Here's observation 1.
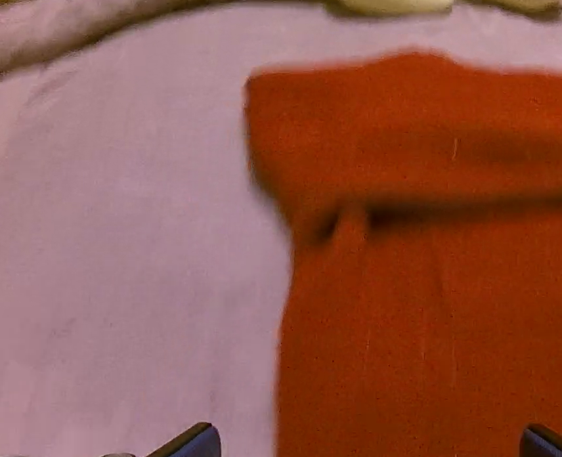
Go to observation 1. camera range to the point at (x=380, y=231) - 9 in.
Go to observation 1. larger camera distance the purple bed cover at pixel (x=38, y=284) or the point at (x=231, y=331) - The purple bed cover at pixel (x=38, y=284).
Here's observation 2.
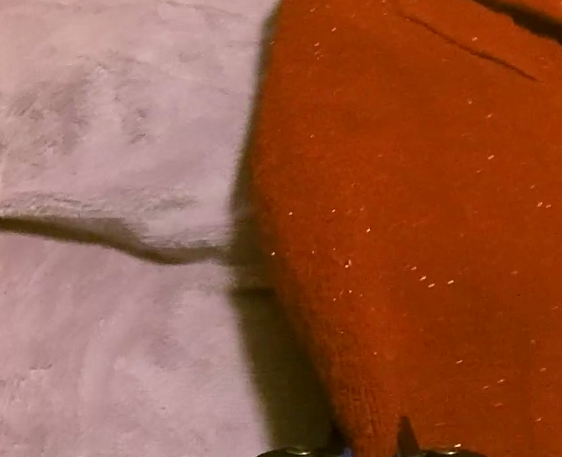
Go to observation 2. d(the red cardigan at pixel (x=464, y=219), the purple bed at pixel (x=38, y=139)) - 7 in.
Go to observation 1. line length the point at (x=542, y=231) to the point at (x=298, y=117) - 7 in.
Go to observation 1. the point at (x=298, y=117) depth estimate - 13 in.
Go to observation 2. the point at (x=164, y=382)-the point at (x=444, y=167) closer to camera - The point at (x=164, y=382).
